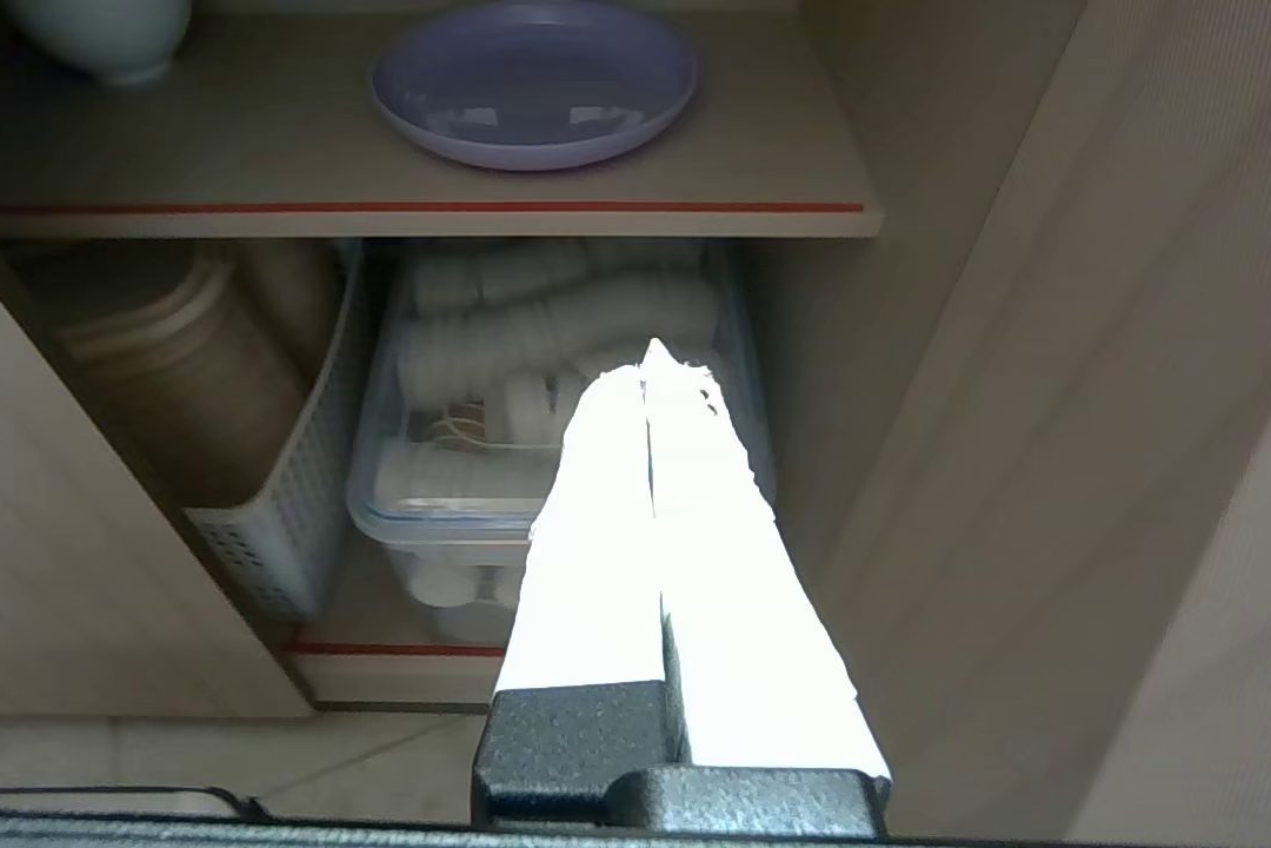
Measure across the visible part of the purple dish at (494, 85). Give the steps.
Actual size ≈ 19.9 cm
Edges: (371, 85), (694, 85)
Size in the image = 694 − 371 = 323 px
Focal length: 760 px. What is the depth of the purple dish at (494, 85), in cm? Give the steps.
Depth = focal length × actual size / size in the image = 760 × 19.9 / 323 = 46.8 cm
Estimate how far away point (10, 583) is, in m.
0.480
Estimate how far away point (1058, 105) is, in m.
0.247
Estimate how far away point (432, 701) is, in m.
0.681
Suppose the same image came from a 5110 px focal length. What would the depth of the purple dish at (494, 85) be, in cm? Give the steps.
Depth = focal length × actual size / size in the image = 5110 × 19.9 / 323 = 314.8 cm
